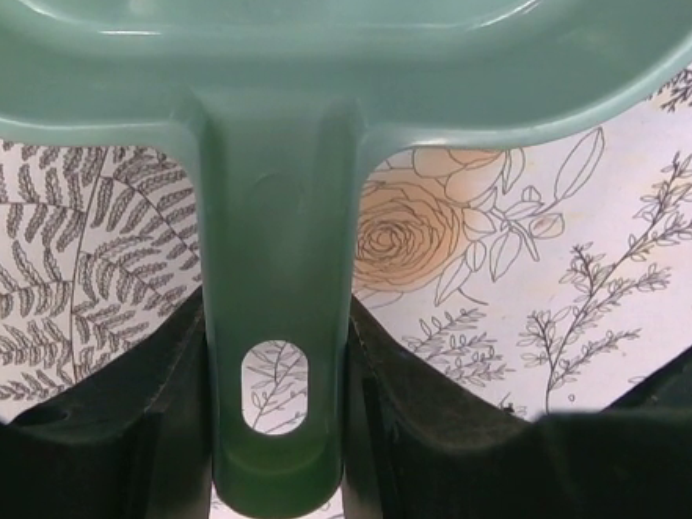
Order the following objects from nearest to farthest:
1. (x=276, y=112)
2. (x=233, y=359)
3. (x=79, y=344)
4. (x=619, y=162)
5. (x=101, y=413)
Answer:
(x=101, y=413) < (x=276, y=112) < (x=233, y=359) < (x=619, y=162) < (x=79, y=344)

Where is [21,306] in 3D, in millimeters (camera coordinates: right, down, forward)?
(-90, 13, 162)

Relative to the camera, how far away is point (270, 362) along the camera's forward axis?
0.190 metres

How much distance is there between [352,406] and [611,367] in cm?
12.5

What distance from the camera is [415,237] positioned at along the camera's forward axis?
0.162 meters

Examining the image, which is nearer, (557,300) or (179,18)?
(179,18)

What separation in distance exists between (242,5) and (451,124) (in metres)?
0.049

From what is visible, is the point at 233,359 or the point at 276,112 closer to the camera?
the point at 276,112

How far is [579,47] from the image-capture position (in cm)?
10.8

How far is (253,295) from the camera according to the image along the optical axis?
110 mm

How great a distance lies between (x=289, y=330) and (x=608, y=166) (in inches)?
3.55

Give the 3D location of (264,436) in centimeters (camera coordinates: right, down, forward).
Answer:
(-1.7, 3.5, 12.4)

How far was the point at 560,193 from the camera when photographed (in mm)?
158

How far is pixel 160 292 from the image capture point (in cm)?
16.5

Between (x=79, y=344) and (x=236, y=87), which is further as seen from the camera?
(x=79, y=344)

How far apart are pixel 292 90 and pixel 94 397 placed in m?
0.056

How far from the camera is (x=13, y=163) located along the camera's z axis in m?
0.132

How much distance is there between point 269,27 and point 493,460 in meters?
0.095

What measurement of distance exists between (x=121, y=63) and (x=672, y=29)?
0.297 feet

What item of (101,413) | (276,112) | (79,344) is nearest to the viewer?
(101,413)

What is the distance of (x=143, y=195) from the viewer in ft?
0.467

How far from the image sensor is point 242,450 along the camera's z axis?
12.3 centimetres

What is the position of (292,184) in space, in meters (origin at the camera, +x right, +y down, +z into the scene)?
(-0.009, -0.012, 0.101)
